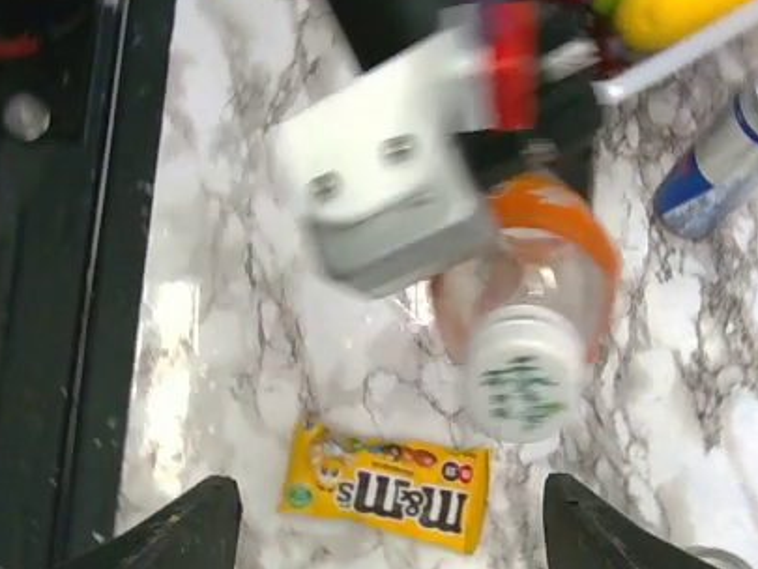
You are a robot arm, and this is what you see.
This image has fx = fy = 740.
Would moving right or moving left take the gripper away from the white cap at pixel (523, 375)? Answer: left
Is the gap between the gripper fingertips and the orange bottle at most 50 millimetres, measured in a straight line? Answer: No.
